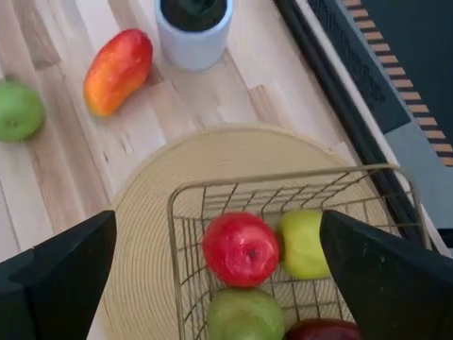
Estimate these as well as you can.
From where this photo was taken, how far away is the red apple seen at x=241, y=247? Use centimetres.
Close to 30.7cm.

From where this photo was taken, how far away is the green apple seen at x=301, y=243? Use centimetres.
Close to 31.4cm.

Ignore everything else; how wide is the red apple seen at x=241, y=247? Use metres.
Approximately 0.078m.

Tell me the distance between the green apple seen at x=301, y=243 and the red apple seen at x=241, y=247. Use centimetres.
Approximately 6.3cm.

